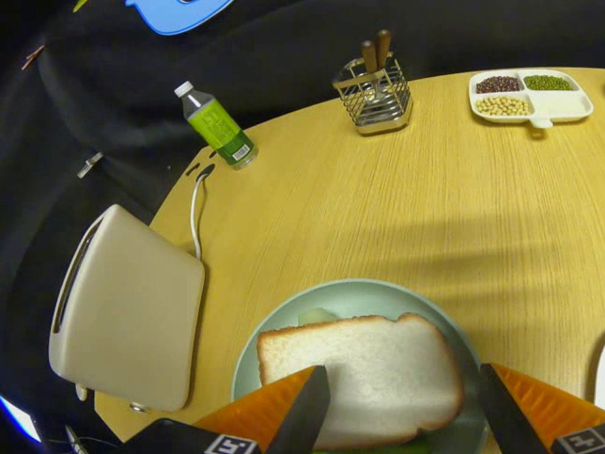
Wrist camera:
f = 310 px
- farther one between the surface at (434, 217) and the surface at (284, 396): surface at (434, 217)
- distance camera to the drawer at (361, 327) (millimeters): no drawer in view
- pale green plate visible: yes
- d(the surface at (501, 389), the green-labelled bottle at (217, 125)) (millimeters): 551
